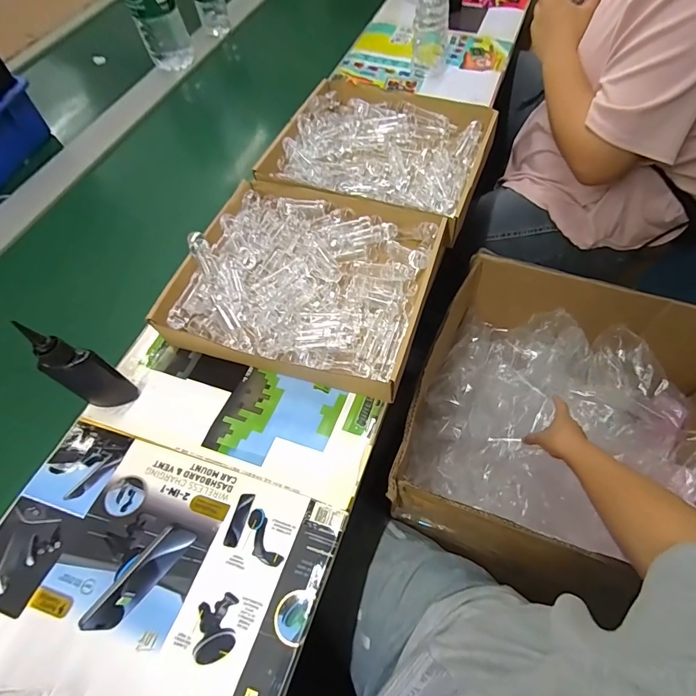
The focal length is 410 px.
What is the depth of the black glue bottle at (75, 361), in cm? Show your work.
Endpoints: (11, 322), (131, 402)
True size: about 15.3 cm
Size in the image = sqrt((131 - 11)^2 + (402 - 322)^2) = 144 px
Depth = focal length * true size / size in the image = 410 * 15.3 / 144 = 43.6 cm
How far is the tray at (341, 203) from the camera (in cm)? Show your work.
Endpoints: (172, 275), (412, 338)
True size: about 32.4 cm
Size in the image = sqrt((412 - 172)^2 + (338 - 275)^2) = 248 px
Depth = focal length * true size / size in the image = 410 * 32.4 / 248 = 53.6 cm
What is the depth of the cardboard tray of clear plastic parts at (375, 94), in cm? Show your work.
Endpoints: (293, 114), (479, 180)
True size: about 31.9 cm
Size in the image = sqrt((479 - 293)^2 + (180 - 114)^2) = 197 px
Depth = focal length * true size / size in the image = 410 * 31.9 / 197 = 66.4 cm
